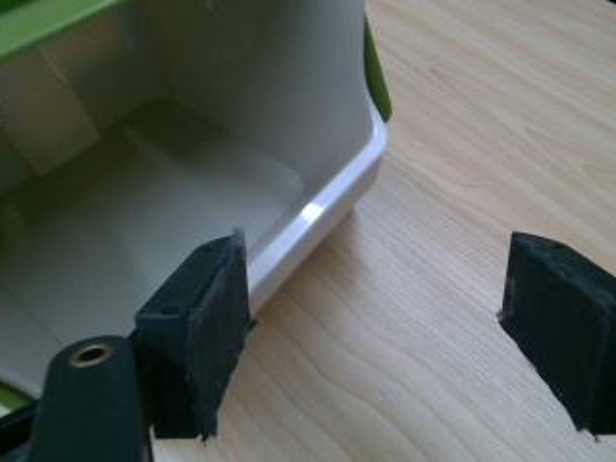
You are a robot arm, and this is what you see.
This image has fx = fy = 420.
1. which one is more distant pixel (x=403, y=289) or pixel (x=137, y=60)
Pixel (x=137, y=60).
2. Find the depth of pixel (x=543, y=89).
Approx. 0.263 m.
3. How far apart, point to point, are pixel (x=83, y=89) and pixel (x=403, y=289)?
Approx. 0.194 m.
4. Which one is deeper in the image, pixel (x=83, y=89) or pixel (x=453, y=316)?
Pixel (x=83, y=89).
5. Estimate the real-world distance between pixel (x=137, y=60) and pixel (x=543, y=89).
Approx. 0.251 m.
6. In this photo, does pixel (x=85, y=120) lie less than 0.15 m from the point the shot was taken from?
No.
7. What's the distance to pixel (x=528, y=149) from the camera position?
Approx. 0.235 m.
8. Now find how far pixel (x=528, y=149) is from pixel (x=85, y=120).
Approx. 0.249 m.
